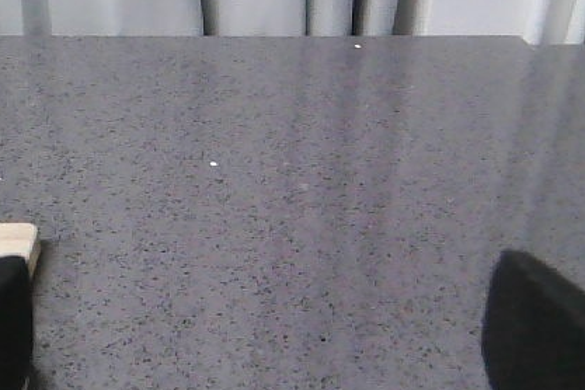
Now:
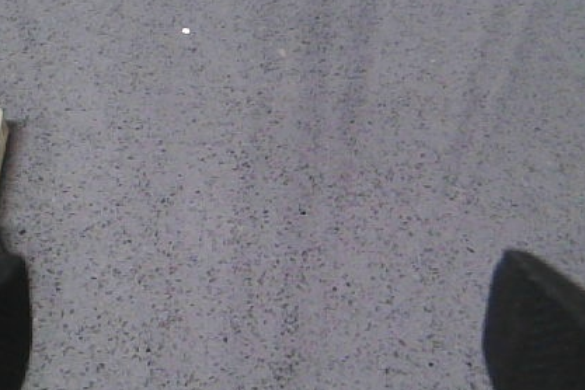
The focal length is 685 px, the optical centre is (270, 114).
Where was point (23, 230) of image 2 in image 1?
[46, 344]
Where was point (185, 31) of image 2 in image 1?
[213, 164]
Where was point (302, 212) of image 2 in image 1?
[322, 339]
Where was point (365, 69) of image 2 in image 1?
[384, 205]
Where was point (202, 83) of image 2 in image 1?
[227, 212]
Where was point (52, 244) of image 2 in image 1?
[74, 359]
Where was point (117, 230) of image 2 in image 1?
[137, 348]
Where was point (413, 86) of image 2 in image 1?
[430, 222]
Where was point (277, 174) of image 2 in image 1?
[297, 301]
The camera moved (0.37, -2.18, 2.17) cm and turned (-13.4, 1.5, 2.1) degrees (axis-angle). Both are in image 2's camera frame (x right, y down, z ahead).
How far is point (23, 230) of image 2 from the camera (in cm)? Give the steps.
Match in image 1: (46, 344)
Lens distortion: small
With the camera's turn undone = (46, 344) rotated by (13.4, -1.5, -2.1) degrees = (43, 185)
Disparity in y = 185 - 230 = -45 px
Pixels from centre = 185 - 114 = 71 px
Depth = (focal length * move down - pixels from centre * move ahead) / disparity = (685 * (-2.18) - 71 * 2.17) / (-45) = (-1493.3 - 154.07) / (-45) = -1647.37 / (-45) = 36.6 cm
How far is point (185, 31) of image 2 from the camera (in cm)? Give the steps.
Match in image 1: (213, 164)
Lens distortion: small
With the camera's turn undone = (213, 164) rotated by (13.4, -1.5, -2.1) degrees = (193, 5)
Disparity in y = 5 - 31 = -26 px
Pixels from centre = 5 - 114 = -109 px
Depth = (focal length * move down - pixels from centre * move ahead) / disparity = (685 * (-2.18) - (-109) * 2.17) / (-26) = (-1493.3 - (-236.53)) / (-26) = -1256.77 / (-26) = 48.3 cm
